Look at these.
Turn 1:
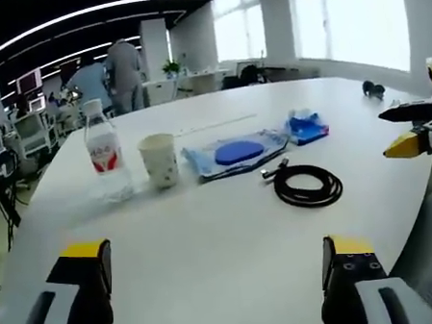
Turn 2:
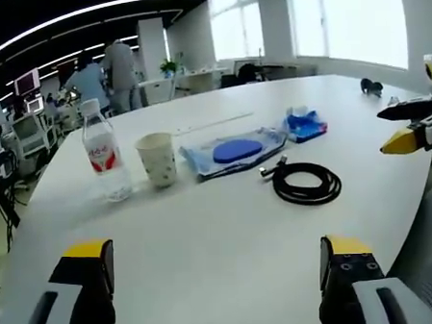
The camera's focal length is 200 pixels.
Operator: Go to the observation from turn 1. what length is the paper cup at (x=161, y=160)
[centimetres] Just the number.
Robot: 10.4
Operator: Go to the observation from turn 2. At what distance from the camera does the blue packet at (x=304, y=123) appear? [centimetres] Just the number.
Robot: 48.3
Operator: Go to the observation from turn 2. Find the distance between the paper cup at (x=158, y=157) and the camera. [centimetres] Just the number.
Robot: 31.9
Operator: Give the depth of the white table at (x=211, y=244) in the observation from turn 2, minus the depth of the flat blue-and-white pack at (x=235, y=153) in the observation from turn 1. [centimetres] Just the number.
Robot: -18.4
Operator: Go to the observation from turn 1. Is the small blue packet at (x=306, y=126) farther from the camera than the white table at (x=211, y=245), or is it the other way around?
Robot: small blue packet
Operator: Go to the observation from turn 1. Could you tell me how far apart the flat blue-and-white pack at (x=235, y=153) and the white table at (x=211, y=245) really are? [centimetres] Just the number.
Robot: 22.1
